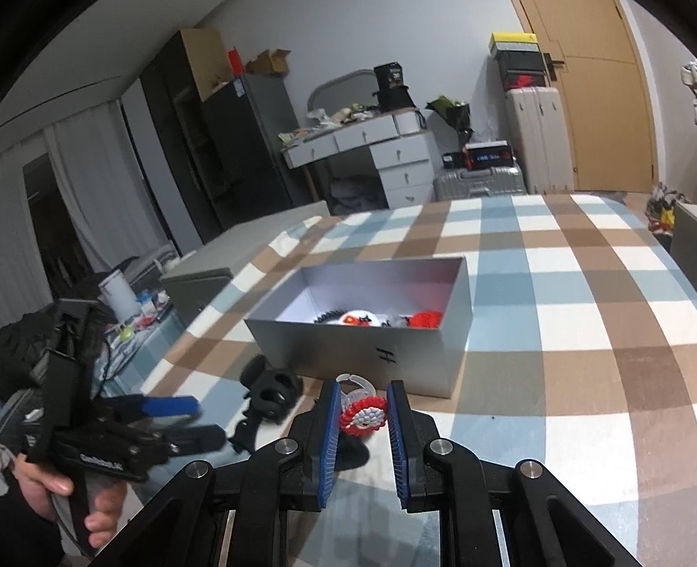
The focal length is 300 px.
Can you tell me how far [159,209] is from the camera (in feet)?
8.898

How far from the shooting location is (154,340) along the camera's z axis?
775mm

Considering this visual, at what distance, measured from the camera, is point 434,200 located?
1712mm

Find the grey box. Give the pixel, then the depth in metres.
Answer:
(361, 328), 0.192 metres

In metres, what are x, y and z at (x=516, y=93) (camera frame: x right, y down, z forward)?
(0.832, -1.010, 1.122)

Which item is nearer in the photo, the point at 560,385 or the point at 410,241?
the point at 560,385

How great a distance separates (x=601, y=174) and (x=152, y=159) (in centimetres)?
395.7

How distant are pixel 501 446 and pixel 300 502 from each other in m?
0.140

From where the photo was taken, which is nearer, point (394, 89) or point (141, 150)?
point (394, 89)

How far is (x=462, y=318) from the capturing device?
213mm

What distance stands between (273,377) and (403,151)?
1673 mm

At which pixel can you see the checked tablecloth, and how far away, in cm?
(573,314), 21.0 cm

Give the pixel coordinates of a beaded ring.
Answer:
(363, 414)

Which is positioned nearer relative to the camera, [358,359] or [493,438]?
[493,438]

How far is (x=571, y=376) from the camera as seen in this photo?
0.162 metres

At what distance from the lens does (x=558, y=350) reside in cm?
18.6

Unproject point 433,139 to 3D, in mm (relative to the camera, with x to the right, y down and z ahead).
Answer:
(536, -952, 1725)

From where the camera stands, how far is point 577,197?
434mm

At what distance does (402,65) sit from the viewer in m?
1.658

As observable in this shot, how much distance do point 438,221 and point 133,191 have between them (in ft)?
11.573
